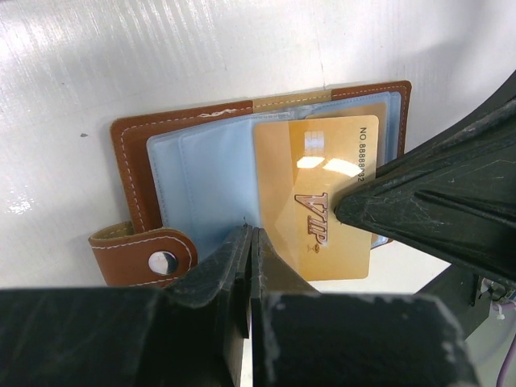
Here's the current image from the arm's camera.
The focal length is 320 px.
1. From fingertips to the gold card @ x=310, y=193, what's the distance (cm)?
3.3 cm
